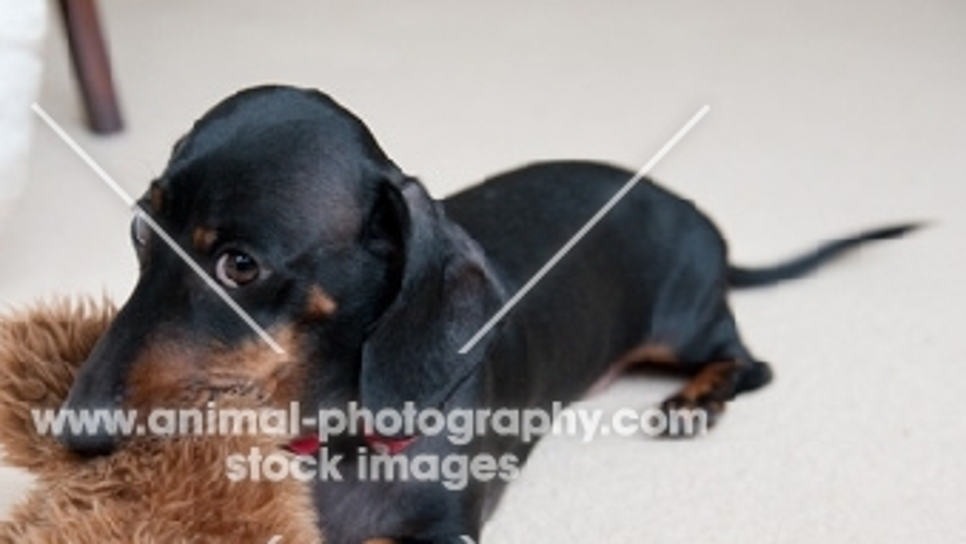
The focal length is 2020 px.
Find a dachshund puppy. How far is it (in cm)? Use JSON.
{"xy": [408, 314], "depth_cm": 102.6}
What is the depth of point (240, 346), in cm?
99.6
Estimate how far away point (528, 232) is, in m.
1.276
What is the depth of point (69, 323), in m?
1.028
